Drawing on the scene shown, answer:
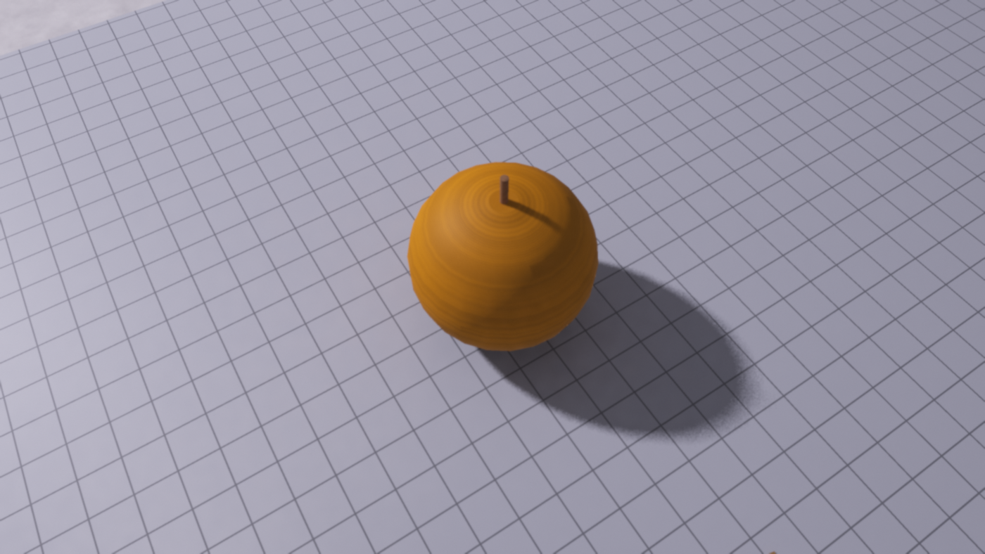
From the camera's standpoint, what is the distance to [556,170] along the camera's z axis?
281 mm

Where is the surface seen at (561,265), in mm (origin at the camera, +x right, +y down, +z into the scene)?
(20, -3, 197)

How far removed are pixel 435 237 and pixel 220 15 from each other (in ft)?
0.706

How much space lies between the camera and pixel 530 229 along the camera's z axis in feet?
0.640

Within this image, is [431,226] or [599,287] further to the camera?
[599,287]

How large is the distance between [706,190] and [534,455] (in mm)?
132

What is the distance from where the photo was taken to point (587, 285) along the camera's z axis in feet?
0.686

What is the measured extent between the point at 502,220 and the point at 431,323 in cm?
6.2

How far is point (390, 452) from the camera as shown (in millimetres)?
216

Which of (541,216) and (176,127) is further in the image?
(176,127)

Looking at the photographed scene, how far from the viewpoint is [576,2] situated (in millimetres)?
342

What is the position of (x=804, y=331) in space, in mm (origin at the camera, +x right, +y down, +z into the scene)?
(110, 19, 240)

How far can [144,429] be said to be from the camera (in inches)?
8.68

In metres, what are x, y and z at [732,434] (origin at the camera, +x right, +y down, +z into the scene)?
(0.078, 0.051, 0.219)

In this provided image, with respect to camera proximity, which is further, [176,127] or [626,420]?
[176,127]

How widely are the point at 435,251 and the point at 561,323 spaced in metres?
0.044

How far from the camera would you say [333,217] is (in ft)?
0.878

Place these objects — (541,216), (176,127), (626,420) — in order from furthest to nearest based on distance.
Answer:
(176,127), (626,420), (541,216)

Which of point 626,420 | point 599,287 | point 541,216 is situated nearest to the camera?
point 541,216

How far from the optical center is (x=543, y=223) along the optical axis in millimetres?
197

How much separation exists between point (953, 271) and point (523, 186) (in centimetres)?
17.3

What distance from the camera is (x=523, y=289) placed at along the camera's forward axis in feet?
0.637

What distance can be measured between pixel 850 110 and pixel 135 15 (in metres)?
0.342
